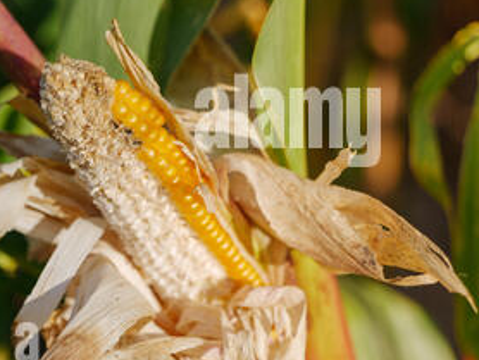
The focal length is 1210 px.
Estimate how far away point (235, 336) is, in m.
0.63
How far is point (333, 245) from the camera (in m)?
0.61
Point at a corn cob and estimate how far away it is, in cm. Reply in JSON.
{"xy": [142, 183], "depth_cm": 60.4}
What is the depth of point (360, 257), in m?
0.60
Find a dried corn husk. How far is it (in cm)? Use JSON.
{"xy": [336, 223], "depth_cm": 60.7}
